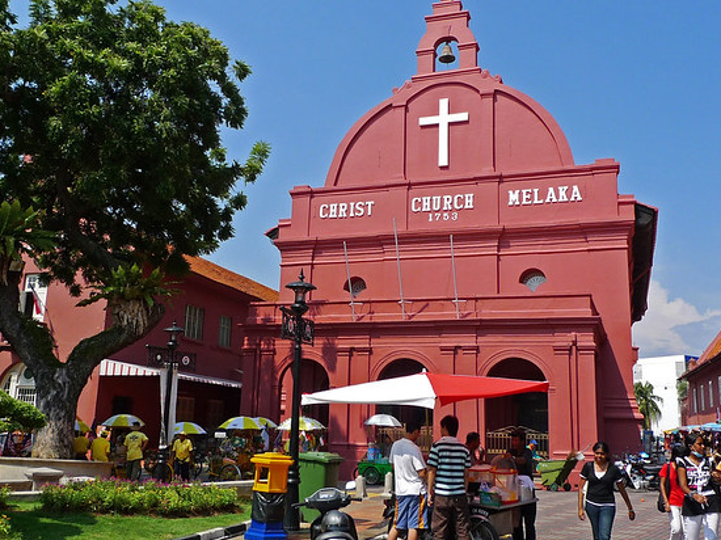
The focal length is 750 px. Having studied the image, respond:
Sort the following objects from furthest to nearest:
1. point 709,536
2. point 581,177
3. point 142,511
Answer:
point 581,177
point 142,511
point 709,536

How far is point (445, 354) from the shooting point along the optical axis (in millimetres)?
23049

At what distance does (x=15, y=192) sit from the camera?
752 inches

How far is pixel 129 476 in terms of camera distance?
1633cm

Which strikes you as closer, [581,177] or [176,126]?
[176,126]

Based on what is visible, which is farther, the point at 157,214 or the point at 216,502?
the point at 157,214

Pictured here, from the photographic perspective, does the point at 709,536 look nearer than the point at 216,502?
Yes

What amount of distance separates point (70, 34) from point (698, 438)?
1575 centimetres

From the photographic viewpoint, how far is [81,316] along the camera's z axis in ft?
83.1

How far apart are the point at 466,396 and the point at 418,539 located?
8.31ft

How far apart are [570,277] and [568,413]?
524 cm

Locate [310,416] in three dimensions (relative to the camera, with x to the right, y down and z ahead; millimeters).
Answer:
(-1674, 4846, 24847)

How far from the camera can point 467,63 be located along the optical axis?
93.3 ft

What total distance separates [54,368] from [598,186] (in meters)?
17.7

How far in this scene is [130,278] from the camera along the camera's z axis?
58.8 ft

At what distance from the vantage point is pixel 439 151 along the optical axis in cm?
2737

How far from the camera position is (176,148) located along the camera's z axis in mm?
18092

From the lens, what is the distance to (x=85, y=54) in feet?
56.1

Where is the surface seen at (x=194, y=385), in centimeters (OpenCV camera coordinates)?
(-636, 445, 2871)

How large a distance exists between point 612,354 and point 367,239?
30.3 ft

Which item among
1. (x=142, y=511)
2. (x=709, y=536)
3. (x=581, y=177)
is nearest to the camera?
(x=709, y=536)

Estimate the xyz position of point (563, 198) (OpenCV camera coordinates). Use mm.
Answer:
(6866, -2422, 25459)

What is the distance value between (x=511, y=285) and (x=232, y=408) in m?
13.2
